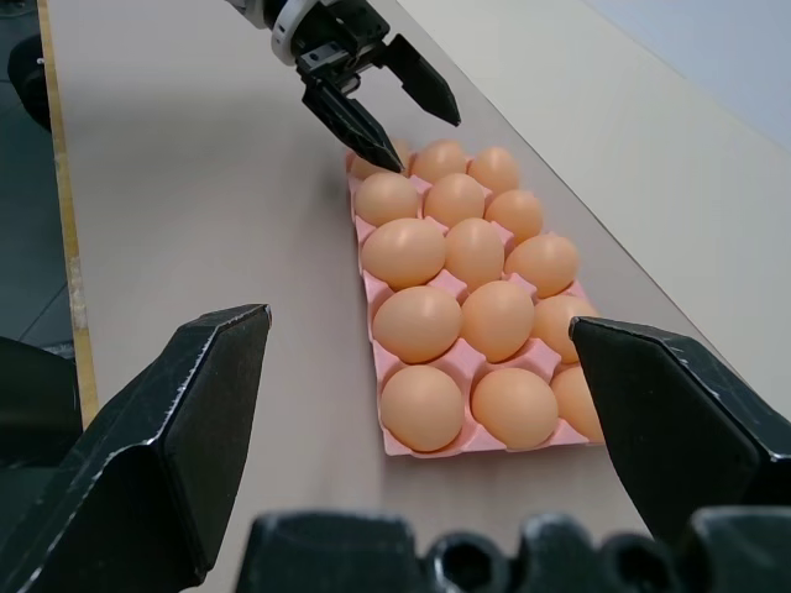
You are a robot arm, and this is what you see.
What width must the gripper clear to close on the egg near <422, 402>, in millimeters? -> About 40 millimeters.
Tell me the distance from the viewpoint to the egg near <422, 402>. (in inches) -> About 8.8 inches.
